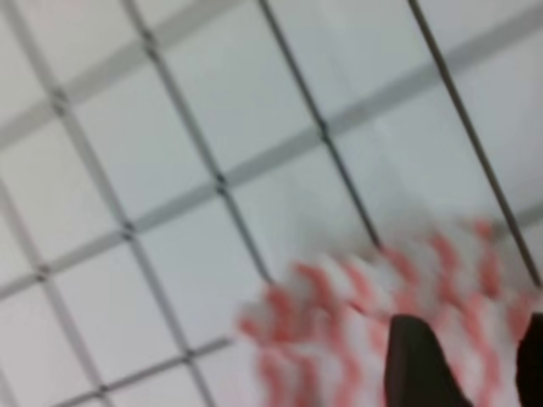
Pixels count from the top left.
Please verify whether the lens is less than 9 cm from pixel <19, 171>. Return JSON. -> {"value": false}
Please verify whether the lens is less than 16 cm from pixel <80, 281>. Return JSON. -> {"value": false}
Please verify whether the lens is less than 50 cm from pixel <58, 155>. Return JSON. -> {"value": true}
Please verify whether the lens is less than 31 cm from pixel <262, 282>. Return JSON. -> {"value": true}
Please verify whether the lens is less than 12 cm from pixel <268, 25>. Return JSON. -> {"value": false}
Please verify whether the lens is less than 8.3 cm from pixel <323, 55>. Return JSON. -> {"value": false}
